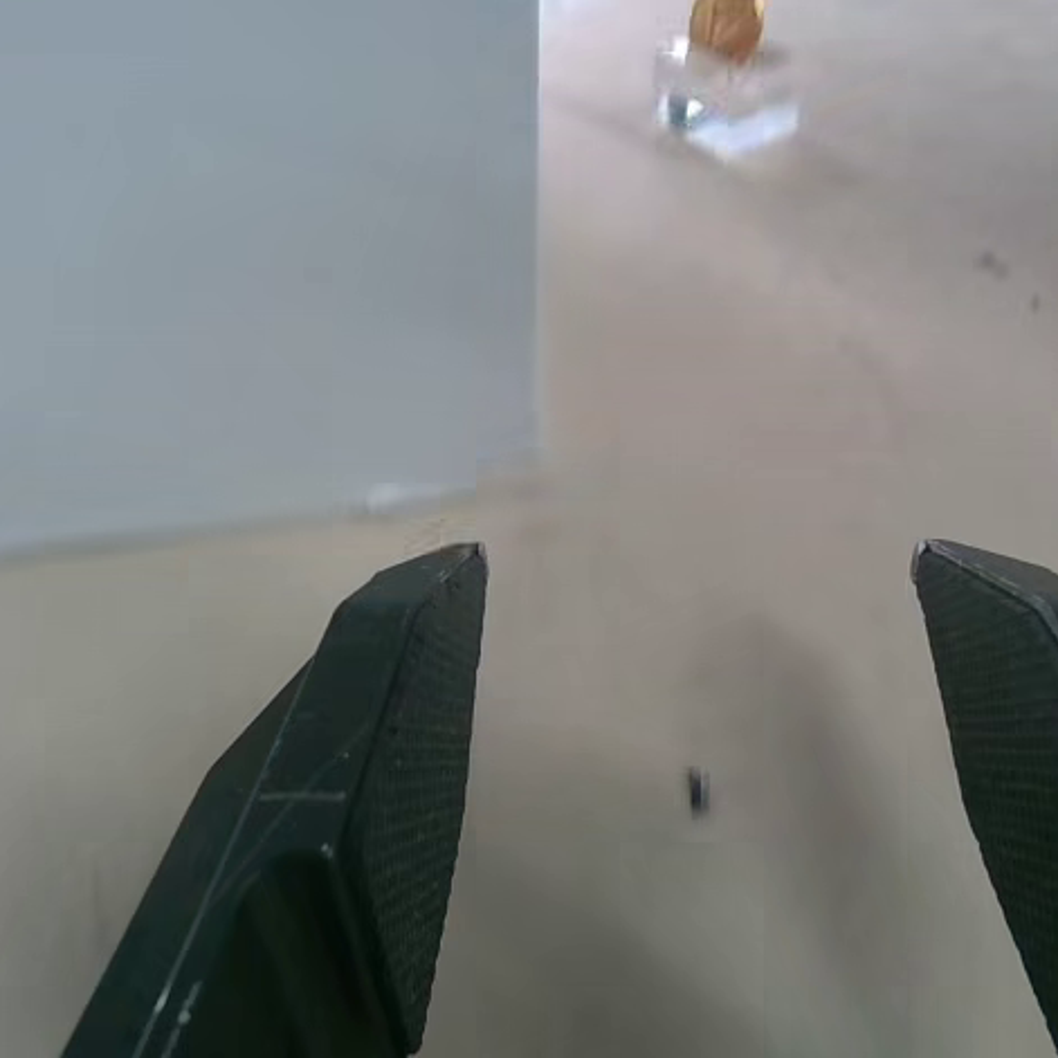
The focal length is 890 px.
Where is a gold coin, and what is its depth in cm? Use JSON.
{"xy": [726, 14], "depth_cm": 23.3}
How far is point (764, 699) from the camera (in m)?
0.111
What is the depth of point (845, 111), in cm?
24.7
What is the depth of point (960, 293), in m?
0.185
